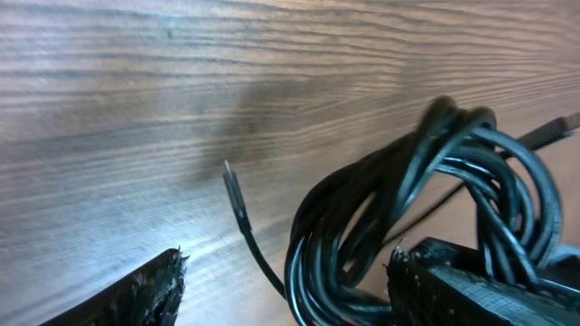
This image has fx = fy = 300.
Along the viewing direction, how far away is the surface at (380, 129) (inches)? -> 10.6 in.
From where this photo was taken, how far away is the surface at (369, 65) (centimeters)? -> 24.2 cm.
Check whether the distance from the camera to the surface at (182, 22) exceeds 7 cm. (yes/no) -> Yes.
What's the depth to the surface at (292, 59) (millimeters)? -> 210 mm.
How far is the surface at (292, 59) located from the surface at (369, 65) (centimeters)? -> 7.1 cm.
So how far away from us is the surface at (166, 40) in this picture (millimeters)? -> 171 mm.
